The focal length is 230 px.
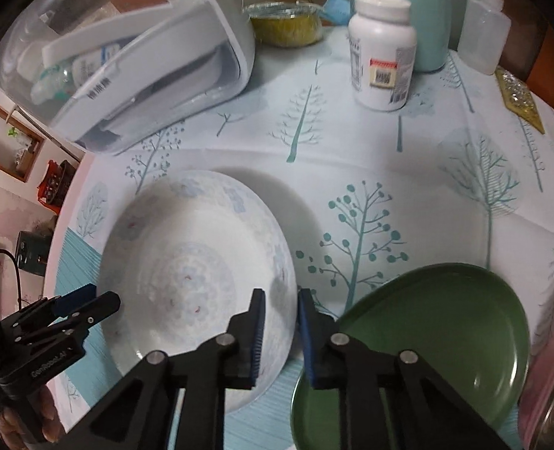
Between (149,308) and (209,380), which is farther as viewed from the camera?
(149,308)

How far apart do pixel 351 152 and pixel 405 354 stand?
139mm

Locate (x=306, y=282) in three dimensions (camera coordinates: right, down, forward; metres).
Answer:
(0.019, 0.037, 0.141)

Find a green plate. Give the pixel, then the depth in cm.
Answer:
(429, 333), 10.2 cm

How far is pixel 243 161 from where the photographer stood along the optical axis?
0.596ft

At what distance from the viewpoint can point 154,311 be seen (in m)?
0.158

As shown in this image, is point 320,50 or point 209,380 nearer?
point 209,380

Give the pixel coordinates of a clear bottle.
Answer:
(483, 30)

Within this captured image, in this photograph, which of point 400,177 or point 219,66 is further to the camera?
point 219,66

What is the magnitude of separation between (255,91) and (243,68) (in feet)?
0.110

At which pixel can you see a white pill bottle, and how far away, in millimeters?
[383, 53], 110 millimeters

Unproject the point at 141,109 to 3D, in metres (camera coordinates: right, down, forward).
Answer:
(-0.143, -0.124, 0.189)

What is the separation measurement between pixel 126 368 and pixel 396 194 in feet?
0.819

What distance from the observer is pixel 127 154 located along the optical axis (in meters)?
0.241

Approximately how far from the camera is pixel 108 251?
0.161m

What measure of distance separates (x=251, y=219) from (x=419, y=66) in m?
0.225

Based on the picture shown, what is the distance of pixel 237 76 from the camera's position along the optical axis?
7.35 inches

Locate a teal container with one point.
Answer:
[429,23]

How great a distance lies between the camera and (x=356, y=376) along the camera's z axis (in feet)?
0.191

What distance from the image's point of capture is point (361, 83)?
0.486ft

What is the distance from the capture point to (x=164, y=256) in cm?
16.9
